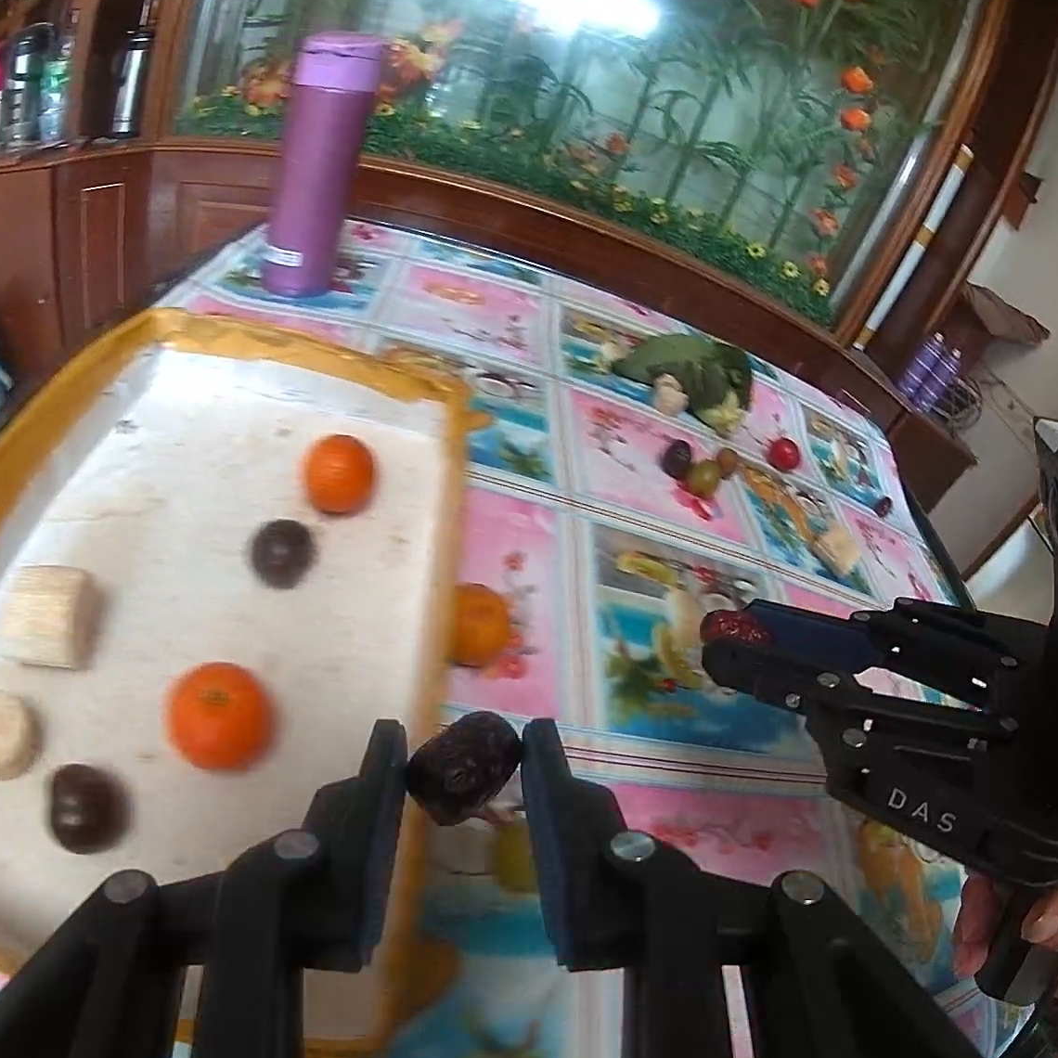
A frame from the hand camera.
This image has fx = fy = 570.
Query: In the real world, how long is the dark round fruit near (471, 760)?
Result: 0.025 meters.
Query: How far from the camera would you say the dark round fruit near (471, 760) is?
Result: 0.111 meters.
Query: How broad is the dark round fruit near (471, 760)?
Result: 0.017 meters.
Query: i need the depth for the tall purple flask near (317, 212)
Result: 0.348 meters.
